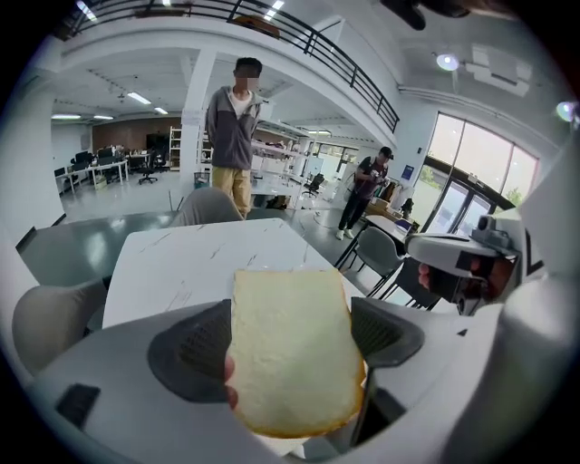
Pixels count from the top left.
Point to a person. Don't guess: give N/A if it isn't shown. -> (233, 135)
